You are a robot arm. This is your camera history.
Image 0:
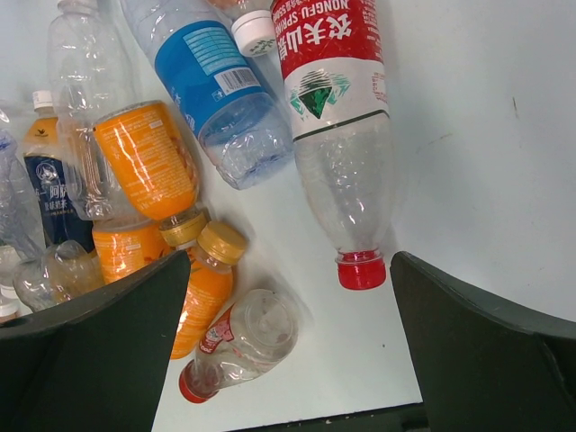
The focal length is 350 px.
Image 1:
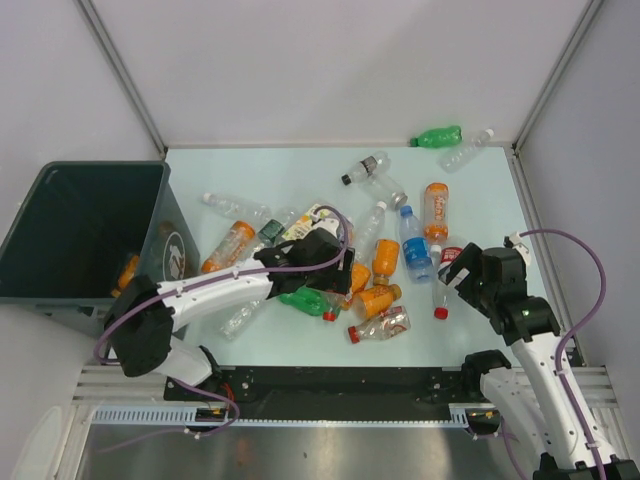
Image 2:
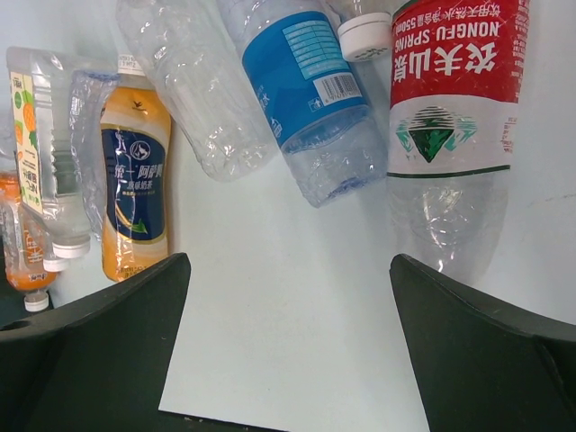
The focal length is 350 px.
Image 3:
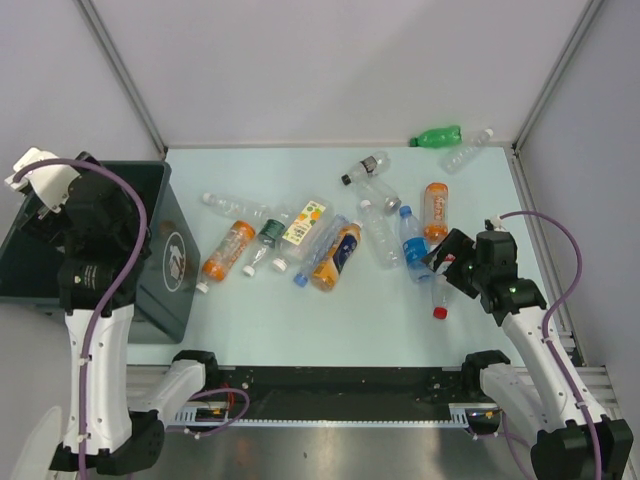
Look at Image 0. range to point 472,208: 229 mm
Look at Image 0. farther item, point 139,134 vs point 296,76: point 139,134
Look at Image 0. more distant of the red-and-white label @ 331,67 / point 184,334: point 184,334
